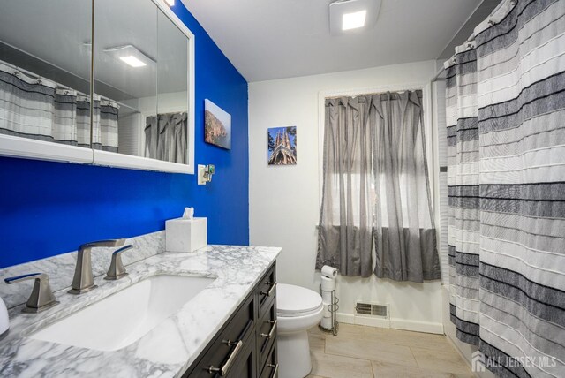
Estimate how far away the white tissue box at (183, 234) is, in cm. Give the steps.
Endpoints: (165, 234), (207, 234)
True size: about 22.9 cm
Size in the image = 207 - 165 = 42 px
Focal length: about 230 px
Distance from the camera = focal length * true size / size in the image = 230 * 22.9 / 42 = 125.4 cm
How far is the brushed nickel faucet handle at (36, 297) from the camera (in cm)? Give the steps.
Endpoints: (23, 274), (38, 311)
True size: about 11.3 cm
Size in the image = sqrt((38 - 23)^2 + (311 - 274)^2) = 40 px
Distance from the camera = focal length * true size / size in the image = 230 * 11.3 / 40 = 65.0 cm
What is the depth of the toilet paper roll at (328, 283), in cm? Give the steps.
Endpoints: (324, 276), (324, 292)
True size: about 14.6 cm
Size in the image = 292 - 276 = 16 px
Distance from the camera = focal length * true size / size in the image = 230 * 14.6 / 16 = 209.9 cm
